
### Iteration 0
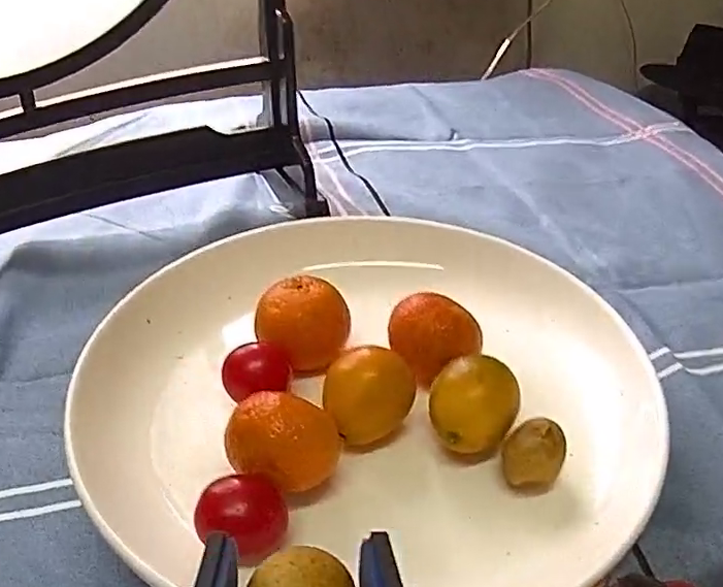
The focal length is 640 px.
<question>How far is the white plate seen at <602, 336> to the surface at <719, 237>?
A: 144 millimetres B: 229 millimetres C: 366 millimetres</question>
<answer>B</answer>
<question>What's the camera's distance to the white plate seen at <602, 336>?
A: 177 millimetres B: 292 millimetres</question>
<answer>B</answer>

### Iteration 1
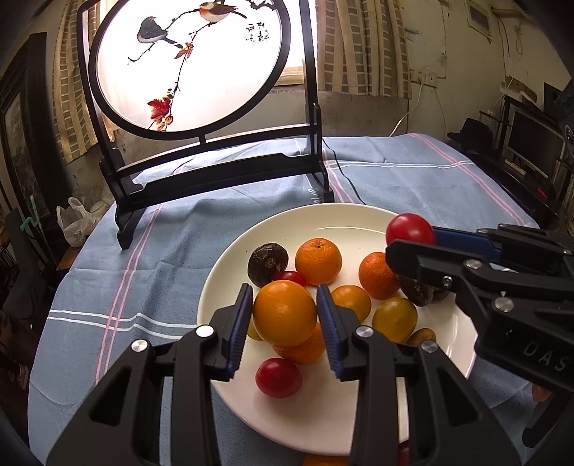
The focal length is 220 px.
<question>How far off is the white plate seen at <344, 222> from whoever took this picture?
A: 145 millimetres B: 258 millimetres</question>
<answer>B</answer>
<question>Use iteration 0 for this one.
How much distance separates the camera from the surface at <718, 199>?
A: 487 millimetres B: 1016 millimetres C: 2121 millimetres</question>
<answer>A</answer>
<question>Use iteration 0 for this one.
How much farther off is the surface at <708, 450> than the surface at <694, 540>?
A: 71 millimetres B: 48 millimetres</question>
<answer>B</answer>

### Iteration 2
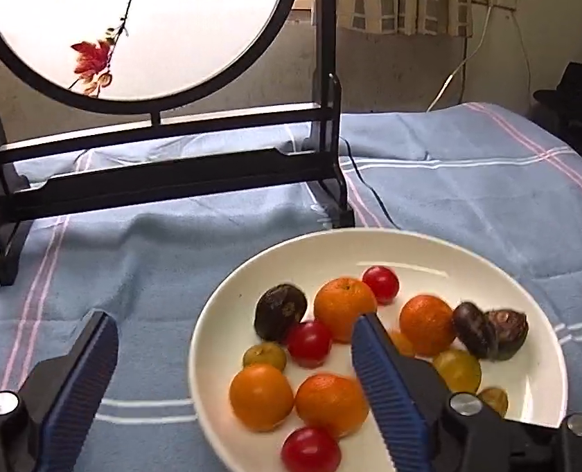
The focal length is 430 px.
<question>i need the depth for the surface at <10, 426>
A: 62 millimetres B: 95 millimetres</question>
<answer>A</answer>
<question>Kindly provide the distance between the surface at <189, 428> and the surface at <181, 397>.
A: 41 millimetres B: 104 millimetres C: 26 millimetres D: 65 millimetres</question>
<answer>C</answer>
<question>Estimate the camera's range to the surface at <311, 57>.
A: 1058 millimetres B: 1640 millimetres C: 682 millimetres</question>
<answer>A</answer>
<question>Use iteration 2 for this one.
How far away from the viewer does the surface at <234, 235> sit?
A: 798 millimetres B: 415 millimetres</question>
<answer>B</answer>

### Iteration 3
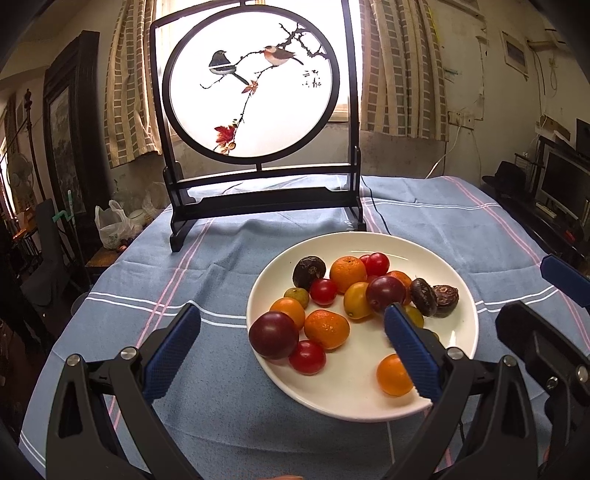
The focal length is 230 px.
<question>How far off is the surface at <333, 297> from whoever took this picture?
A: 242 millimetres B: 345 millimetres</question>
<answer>A</answer>
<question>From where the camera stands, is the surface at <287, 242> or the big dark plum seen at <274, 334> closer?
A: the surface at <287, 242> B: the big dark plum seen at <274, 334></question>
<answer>B</answer>
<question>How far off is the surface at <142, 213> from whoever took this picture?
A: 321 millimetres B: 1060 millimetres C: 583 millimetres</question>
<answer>B</answer>
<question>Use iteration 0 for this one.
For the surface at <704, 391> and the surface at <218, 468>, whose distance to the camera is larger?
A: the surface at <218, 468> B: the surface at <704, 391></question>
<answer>B</answer>
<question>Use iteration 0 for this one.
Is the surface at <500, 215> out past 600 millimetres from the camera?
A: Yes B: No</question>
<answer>B</answer>
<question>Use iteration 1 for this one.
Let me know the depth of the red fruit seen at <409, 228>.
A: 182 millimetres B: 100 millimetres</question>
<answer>B</answer>
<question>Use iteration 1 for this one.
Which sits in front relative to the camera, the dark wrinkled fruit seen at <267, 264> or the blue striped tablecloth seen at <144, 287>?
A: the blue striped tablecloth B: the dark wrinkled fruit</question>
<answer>B</answer>
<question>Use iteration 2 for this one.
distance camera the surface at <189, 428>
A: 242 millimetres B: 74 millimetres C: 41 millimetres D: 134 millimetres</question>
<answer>A</answer>
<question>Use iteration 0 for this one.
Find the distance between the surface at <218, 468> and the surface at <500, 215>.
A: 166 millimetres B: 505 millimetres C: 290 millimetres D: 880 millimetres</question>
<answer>C</answer>
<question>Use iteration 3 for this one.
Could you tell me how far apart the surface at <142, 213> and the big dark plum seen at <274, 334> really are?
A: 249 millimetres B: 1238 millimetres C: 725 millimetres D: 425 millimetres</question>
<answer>B</answer>
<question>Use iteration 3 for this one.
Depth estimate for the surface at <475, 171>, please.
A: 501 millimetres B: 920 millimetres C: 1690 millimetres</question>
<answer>B</answer>
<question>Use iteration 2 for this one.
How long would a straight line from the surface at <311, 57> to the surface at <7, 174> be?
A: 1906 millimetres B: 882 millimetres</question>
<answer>B</answer>
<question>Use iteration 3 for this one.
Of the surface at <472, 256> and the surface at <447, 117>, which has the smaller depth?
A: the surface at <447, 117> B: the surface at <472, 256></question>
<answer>B</answer>
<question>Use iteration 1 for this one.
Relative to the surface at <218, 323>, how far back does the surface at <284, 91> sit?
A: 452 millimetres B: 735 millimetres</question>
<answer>B</answer>
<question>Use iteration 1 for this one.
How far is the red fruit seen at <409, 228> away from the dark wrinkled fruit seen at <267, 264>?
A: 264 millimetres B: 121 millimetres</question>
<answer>B</answer>
